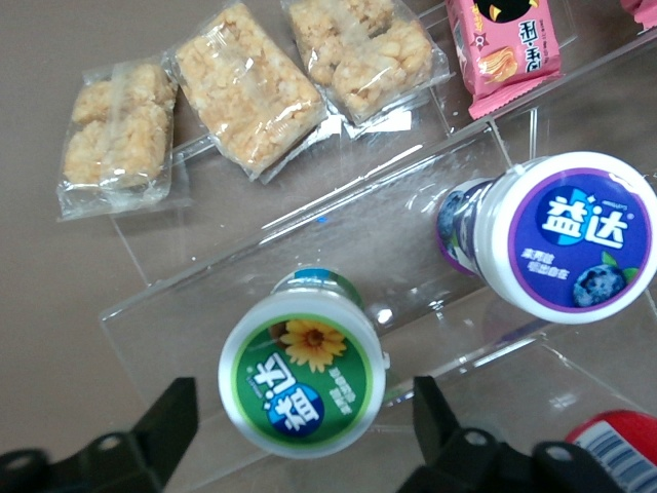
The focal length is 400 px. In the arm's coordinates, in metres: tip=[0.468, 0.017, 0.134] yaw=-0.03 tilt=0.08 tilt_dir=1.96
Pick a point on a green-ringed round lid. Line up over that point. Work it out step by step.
Green-ringed round lid: at (304, 372)
Spot straight below the gripper: (308, 383)
Offset right in the image: about 0.003 m
Offset up in the image: about 0.015 m
Image right, in the arm's axes = (cos(yaw), sin(yaw)) = (cos(-0.03), sin(-0.03)) = (1.000, -0.030)
Image up, in the arm's axes = (-sin(yaw), cos(yaw)) = (0.030, 1.000)
Move = offset right * image right + offset up * image up = 0.003 * (1.000, -0.030) + 0.015 * (0.030, 1.000) = (0.003, 0.015) m
New position = tip + move = (0.468, 0.017) + (0.003, 0.015) = (0.471, 0.032) m
Length of the move = sqrt(0.003^2 + 0.015^2) = 0.015 m
Lined up before moving (within 0.02 m)? 0.015 < 0.02, so yes
